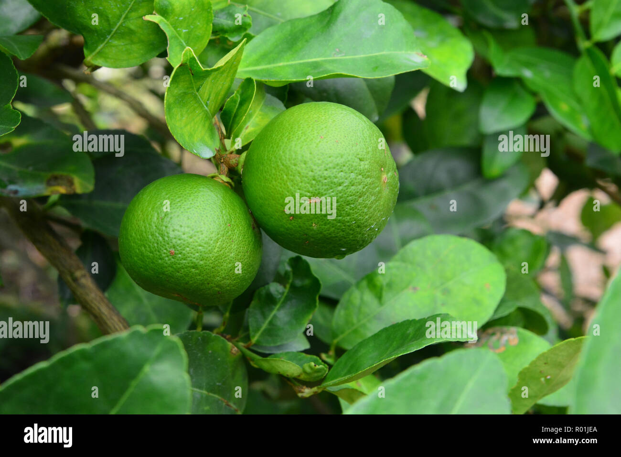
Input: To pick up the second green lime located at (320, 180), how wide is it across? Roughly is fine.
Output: 2 inches
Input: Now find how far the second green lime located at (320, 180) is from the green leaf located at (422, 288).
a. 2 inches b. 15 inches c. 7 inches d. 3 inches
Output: d. 3 inches
